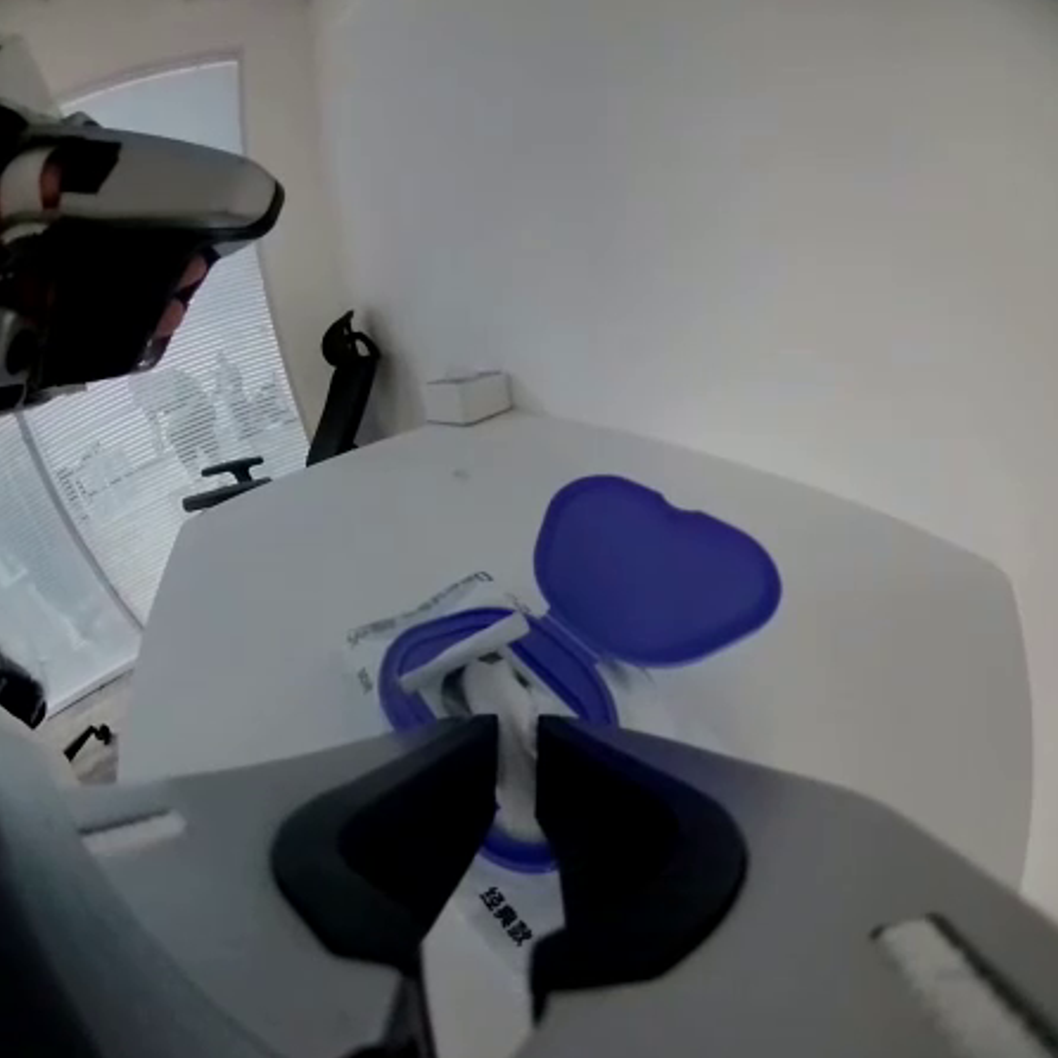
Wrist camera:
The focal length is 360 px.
Give me the depth of the lid @ (658, 584). I need it in inches.
=> 5 inches
How far are the small white box @ (473, 399) and the lid @ (658, 584) from each other, in inches?
=> 20 inches
From end to end, how long is the lid @ (658, 584), in inches?
=> 4 inches
From this vantage point, how far off is the small white box, in inches?
=> 22 inches
